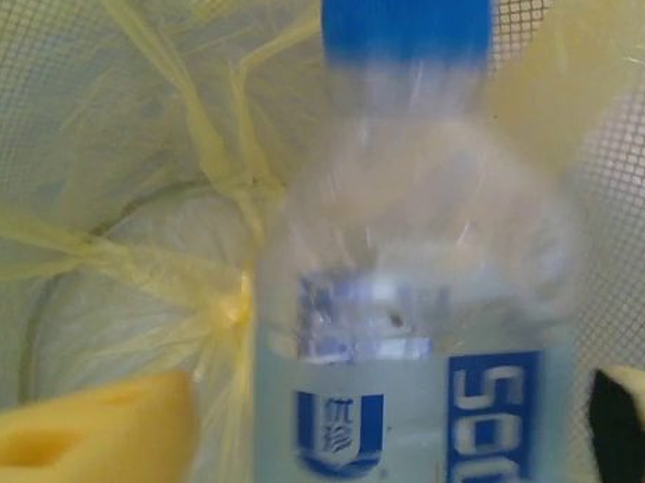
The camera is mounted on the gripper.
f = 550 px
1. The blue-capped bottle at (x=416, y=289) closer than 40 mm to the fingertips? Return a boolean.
true
